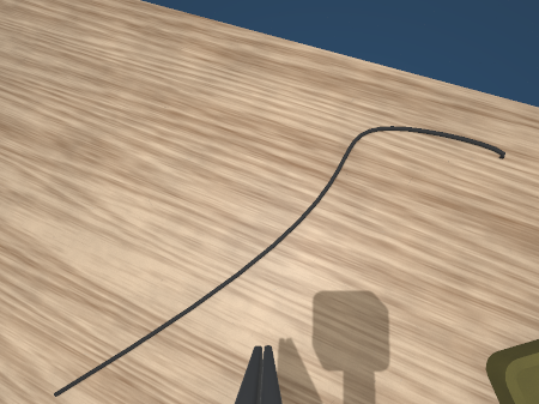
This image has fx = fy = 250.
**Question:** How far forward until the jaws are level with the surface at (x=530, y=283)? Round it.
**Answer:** 6 cm

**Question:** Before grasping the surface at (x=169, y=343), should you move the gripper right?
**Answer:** no

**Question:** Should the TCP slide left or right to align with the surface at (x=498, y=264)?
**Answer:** right

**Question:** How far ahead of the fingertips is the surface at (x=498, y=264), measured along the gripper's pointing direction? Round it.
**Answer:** 7 cm

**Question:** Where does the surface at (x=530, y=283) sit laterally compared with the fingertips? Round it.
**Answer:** 20 cm right

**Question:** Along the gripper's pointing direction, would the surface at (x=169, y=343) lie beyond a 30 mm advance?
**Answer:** yes

